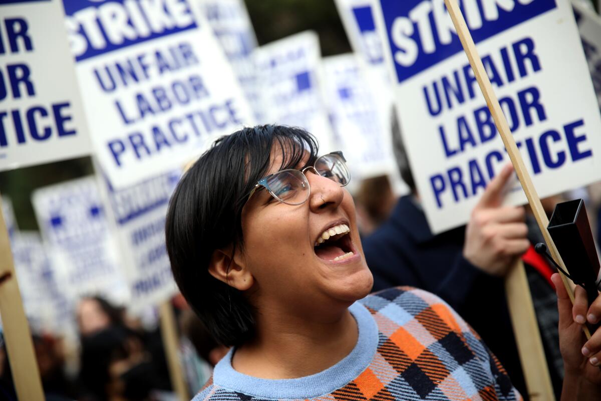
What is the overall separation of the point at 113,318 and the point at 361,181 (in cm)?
287

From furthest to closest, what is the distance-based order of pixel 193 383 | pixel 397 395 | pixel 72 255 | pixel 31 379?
pixel 72 255
pixel 193 383
pixel 31 379
pixel 397 395

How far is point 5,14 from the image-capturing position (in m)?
2.63

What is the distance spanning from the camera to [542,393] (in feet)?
7.04

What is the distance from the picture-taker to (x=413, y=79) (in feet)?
8.43

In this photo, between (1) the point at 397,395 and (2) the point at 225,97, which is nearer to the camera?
(1) the point at 397,395

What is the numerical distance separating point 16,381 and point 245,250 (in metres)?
1.09

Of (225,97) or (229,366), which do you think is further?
(225,97)

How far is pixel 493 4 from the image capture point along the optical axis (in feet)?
7.40

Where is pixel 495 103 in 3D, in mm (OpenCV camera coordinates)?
(524, -261, 1654)

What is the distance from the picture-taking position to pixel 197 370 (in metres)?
4.57

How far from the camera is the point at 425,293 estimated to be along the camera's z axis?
6.69ft

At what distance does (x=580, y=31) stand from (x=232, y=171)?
4.62 ft

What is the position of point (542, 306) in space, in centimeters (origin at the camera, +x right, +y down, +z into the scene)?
(95, 42, 241)

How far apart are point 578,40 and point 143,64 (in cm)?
259

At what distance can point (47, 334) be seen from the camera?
900 cm

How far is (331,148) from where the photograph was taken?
6.42 metres

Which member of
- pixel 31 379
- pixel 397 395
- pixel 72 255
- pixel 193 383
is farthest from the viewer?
pixel 72 255

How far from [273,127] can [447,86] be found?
0.88 metres

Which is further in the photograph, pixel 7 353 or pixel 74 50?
pixel 74 50

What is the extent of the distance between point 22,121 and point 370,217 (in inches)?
139

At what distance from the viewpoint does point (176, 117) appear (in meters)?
3.81

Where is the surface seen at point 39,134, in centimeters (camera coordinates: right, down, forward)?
(-112, -28, 262)
